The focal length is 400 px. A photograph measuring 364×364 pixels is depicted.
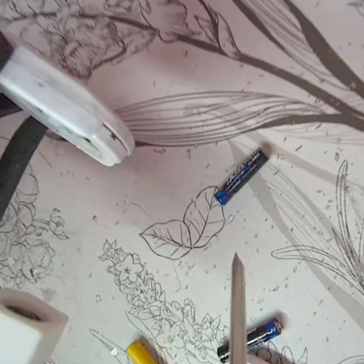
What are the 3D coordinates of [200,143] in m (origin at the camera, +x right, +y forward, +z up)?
(0.014, 0.280, 0.025)

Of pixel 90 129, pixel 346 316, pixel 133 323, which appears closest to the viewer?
pixel 90 129

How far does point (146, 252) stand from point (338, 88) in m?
0.167

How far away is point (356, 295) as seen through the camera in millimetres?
227

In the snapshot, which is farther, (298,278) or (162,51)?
(162,51)

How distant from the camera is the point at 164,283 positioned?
0.926ft

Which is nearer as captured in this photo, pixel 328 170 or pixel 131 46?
pixel 328 170

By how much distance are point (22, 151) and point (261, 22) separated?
168 millimetres

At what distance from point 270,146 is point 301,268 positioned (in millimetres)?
76

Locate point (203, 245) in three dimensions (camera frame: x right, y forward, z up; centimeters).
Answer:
(1.6, 27.2, -4.0)

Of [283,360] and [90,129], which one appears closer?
[90,129]

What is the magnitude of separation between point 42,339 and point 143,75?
0.191 meters

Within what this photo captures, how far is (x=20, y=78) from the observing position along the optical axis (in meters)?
0.168

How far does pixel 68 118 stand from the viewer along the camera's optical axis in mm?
167

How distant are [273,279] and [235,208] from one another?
5.0 cm

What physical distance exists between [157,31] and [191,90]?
2.08 inches

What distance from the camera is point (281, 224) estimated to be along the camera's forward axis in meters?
0.250

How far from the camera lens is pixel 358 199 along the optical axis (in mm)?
231

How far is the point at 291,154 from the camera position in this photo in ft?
0.825

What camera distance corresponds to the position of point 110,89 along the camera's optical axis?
316 mm

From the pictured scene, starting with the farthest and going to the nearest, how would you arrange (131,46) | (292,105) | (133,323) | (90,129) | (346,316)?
1. (131,46)
2. (133,323)
3. (292,105)
4. (346,316)
5. (90,129)

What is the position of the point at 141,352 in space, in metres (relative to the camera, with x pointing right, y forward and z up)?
(-0.025, 0.282, -0.110)

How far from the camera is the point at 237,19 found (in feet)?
0.903
